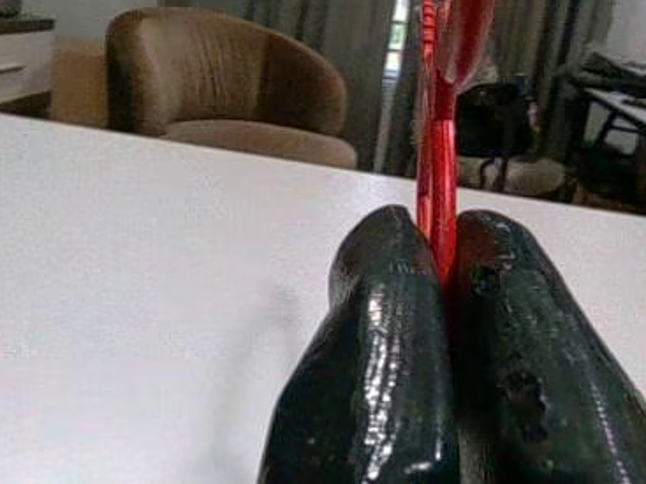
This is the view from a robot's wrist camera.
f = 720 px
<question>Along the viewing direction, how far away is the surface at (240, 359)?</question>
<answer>About 350 millimeters</answer>
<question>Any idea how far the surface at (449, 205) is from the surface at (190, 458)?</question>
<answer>About 216 millimeters</answer>
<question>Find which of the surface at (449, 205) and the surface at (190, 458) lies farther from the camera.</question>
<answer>The surface at (190, 458)</answer>
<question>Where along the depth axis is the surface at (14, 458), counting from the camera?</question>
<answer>About 270 millimeters</answer>
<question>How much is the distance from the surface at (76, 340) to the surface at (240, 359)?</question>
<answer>About 76 millimeters</answer>
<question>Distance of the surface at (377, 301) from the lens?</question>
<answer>About 69 millimeters</answer>
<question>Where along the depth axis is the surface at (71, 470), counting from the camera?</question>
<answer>About 267 millimeters</answer>
